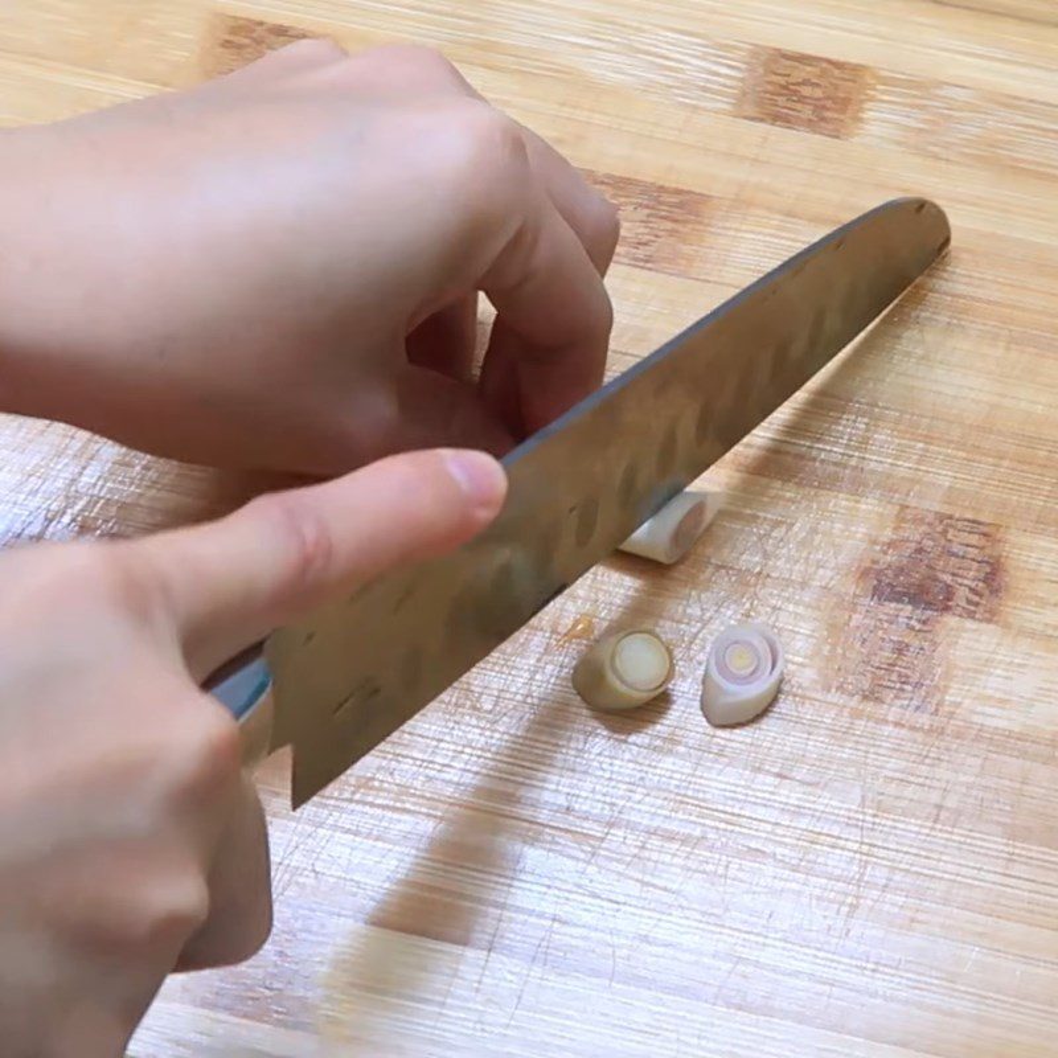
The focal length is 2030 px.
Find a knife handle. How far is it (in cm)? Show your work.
Position in the image: (246, 700)
Endpoints: (240, 655), (257, 762)
Apparent size = sqrt((257 - 240)^2 + (762 - 655)^2) = 108 px
True size ≈ 1.9 cm
Distance from the camera = focal length * true size / apparent size = 2030 * 1.9 / 108 = 35.7 cm
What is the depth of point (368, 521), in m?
0.355
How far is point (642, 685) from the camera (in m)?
0.446
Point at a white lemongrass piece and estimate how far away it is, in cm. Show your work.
Position in the image: (742, 675)
Endpoints: (718, 726), (765, 624)
Apparent size = sqrt((765 - 718)^2 + (726 - 624)^2) = 112 px
True size ≈ 2.5 cm
Distance from the camera = focal length * true size / apparent size = 2030 * 2.5 / 112 = 45.3 cm
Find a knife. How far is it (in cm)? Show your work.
Position in the image: (577, 500)
Endpoints: (270, 743), (936, 209)
Apparent size = sqrt((936 - 270)^2 + (743 - 209)^2) = 854 px
True size ≈ 18.2 cm
Distance from the camera = focal length * true size / apparent size = 2030 * 18.2 / 854 = 43.3 cm
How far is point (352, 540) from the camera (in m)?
0.353
